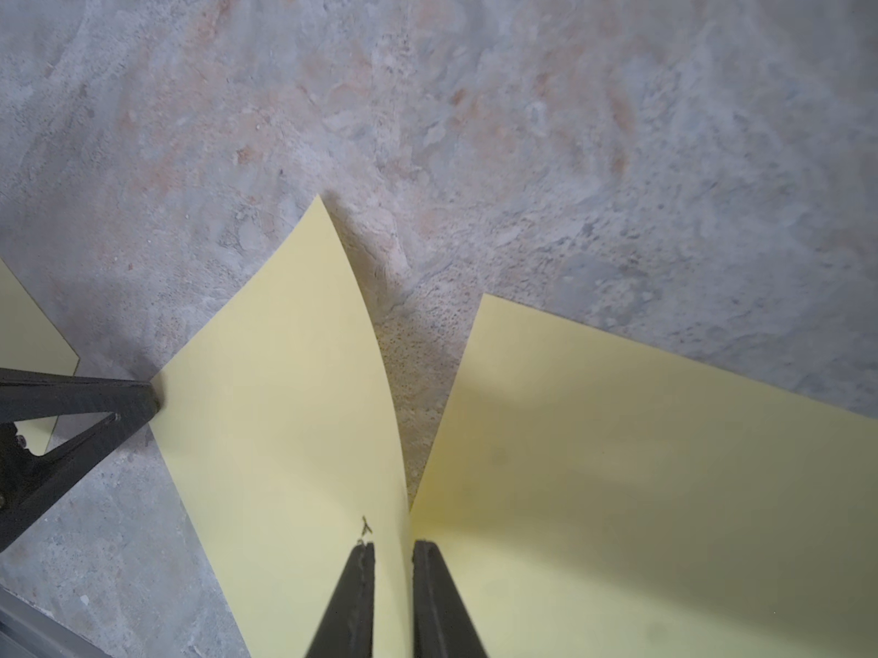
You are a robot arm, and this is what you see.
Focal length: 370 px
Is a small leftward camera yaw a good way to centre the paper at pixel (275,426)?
yes
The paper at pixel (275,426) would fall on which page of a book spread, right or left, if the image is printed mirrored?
right
